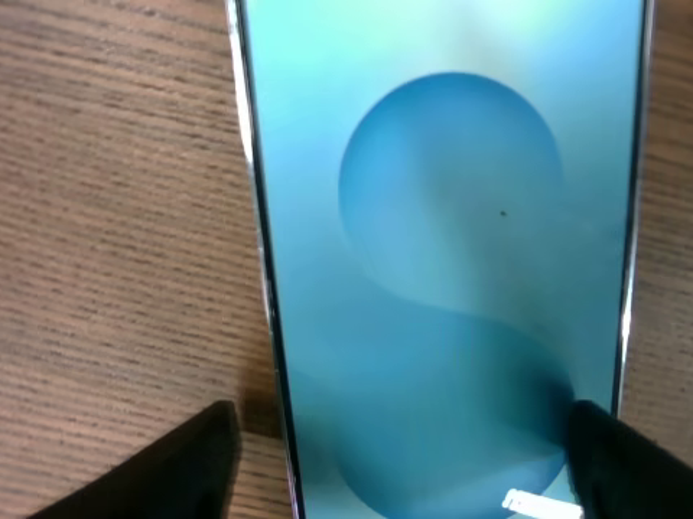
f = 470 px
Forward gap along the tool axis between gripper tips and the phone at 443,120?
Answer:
About 1.2 cm, forward only.
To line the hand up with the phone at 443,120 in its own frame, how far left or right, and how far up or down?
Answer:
Shift 0.7 cm to the right and 5.8 cm up.
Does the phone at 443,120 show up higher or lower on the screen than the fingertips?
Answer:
The phone at 443,120 is higher in the image.
